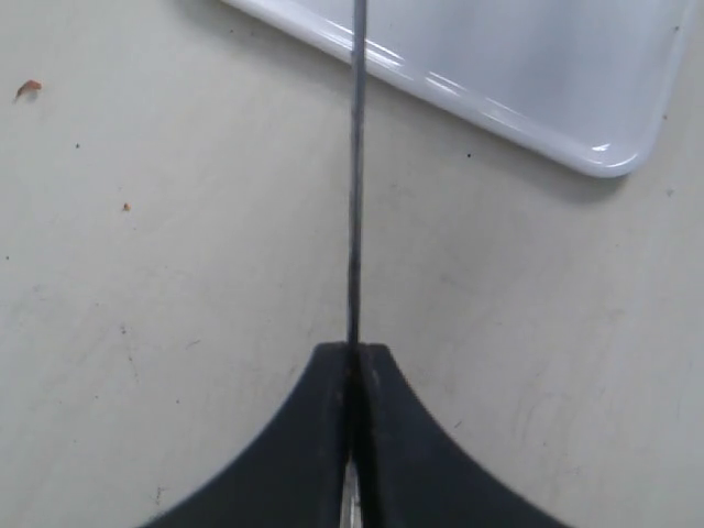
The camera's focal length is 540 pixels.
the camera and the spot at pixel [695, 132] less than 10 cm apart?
Nope
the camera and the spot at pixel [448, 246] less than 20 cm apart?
Nope
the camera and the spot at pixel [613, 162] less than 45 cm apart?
Yep
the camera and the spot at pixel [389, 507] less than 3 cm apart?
Nope
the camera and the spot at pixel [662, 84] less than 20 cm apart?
Nope
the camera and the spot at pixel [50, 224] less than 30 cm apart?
Yep
